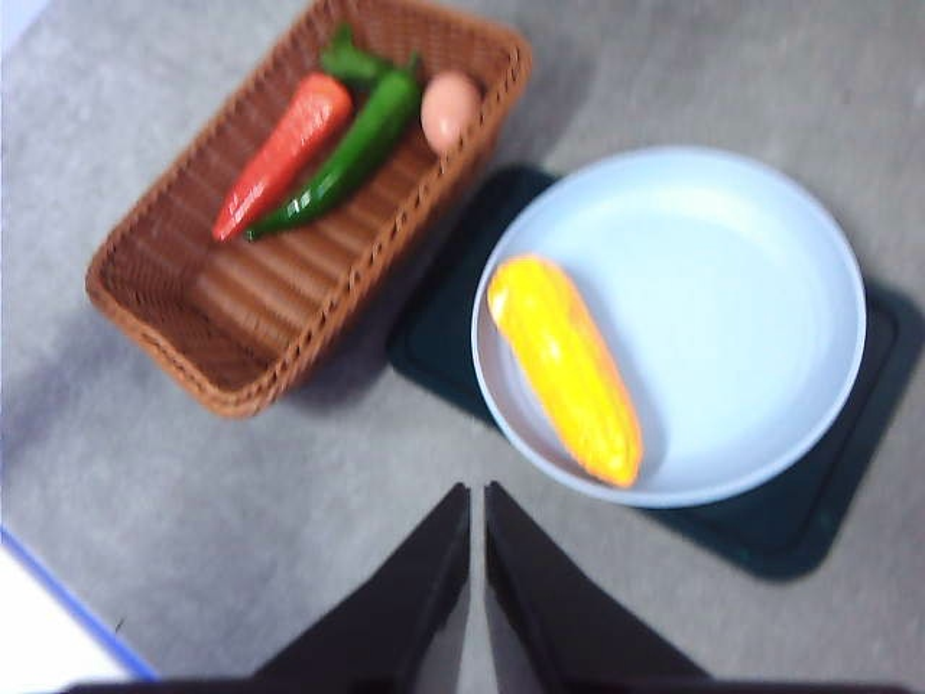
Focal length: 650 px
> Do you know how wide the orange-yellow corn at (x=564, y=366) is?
It's about 4.6cm across.
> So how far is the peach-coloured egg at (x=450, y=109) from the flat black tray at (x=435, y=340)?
They're about 14.6cm apart.
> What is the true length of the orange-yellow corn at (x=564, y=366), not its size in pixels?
I make the orange-yellow corn at (x=564, y=366) about 13.7cm.
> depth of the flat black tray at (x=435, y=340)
The flat black tray at (x=435, y=340) sits about 40.8cm away.
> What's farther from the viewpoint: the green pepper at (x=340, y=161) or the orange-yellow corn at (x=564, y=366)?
The green pepper sits farther back.
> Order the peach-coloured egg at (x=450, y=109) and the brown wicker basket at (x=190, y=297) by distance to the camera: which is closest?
The peach-coloured egg is closer to the camera.
